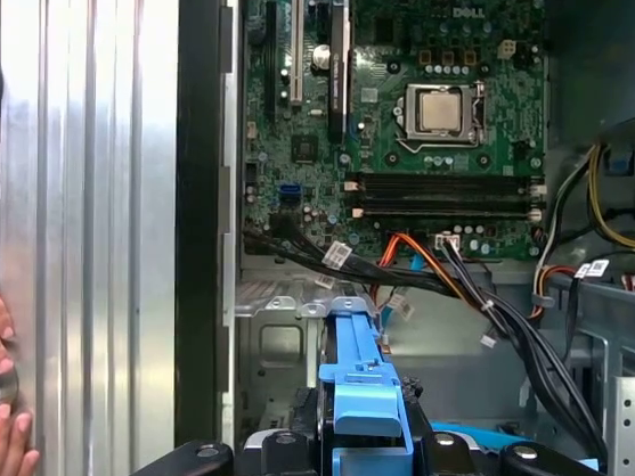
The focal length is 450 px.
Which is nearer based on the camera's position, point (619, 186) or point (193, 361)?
point (193, 361)

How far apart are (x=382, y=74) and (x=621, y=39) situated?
165mm

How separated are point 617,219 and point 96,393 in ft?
1.535

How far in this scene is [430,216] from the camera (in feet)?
1.169

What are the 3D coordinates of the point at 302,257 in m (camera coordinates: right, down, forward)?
(-0.010, 0.014, 0.309)

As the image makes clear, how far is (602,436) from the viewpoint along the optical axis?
0.258 m

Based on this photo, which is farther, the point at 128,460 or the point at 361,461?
the point at 128,460

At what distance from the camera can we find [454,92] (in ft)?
1.179

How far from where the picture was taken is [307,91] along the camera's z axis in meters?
0.360

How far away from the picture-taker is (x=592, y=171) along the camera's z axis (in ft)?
1.132

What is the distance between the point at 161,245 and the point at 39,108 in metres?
0.155

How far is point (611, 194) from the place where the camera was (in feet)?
1.225

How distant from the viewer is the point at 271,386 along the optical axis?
382 mm

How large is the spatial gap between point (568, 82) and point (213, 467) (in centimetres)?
37.2

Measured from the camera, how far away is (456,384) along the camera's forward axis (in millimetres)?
387

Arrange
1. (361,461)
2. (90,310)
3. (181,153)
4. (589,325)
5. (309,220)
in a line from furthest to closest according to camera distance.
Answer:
1. (90,310)
2. (309,220)
3. (589,325)
4. (181,153)
5. (361,461)

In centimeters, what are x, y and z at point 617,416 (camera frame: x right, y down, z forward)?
(15.1, 9.0, 22.2)

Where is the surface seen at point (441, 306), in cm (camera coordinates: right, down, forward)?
(10.7, 5.9, 38.6)

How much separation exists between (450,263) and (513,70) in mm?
173

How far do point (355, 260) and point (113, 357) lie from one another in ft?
0.773

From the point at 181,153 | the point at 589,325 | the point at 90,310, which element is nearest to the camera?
the point at 181,153

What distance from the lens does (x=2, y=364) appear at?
1.213 feet

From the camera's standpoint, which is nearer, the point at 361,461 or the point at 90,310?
the point at 361,461
